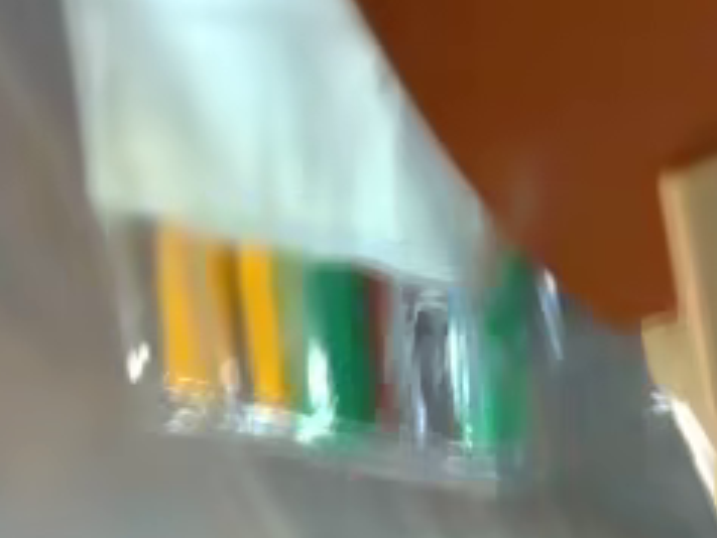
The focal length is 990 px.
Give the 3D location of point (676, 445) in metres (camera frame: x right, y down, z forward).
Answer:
(0.056, 0.031, 0.165)

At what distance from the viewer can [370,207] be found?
0.129 metres

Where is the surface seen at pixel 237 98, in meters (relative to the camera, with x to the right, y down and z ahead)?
(-0.015, -0.021, 0.129)

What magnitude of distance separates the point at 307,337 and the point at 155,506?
0.070 m

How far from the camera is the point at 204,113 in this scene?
132mm

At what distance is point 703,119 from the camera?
0.114 metres

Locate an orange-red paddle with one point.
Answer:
(679, 16)

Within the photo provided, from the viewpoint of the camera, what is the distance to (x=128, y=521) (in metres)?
0.197

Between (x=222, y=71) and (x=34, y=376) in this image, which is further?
(x=34, y=376)

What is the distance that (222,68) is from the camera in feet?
0.421

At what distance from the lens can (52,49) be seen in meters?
0.171

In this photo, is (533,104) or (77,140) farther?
(77,140)

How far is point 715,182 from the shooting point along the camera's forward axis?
0.116m

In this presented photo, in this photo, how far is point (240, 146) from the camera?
13.2 cm

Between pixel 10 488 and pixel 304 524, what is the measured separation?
0.060 m

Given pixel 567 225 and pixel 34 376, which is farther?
pixel 34 376

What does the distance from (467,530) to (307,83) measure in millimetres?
94
